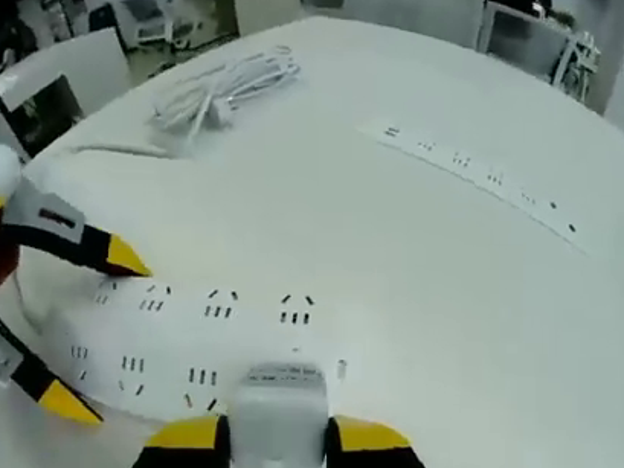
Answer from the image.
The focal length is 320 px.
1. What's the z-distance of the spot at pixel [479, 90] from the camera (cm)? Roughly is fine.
It's about 45cm away.
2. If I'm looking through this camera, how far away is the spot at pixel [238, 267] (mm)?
225mm from the camera.
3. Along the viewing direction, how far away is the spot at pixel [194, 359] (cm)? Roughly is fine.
Close to 16cm.
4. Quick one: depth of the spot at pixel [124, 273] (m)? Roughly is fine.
The depth is 0.19m.
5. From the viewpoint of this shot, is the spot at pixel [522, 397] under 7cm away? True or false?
False.
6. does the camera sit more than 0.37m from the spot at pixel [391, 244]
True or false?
False.
